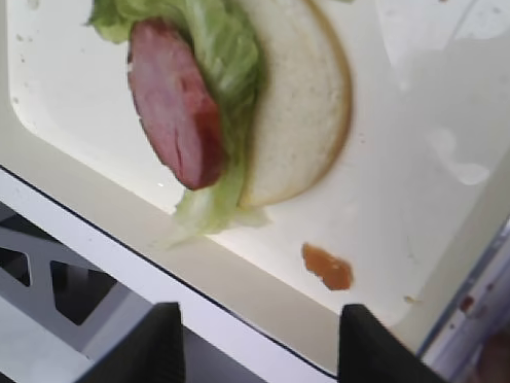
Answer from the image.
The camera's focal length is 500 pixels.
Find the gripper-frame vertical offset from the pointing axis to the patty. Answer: up: 46 millimetres
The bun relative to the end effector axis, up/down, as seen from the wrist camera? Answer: up: 45 millimetres
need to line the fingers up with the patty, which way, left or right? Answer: left
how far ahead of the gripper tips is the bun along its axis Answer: 75 millimetres
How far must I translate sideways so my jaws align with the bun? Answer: right: 12 millimetres
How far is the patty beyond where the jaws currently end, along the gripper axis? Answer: 66 millimetres
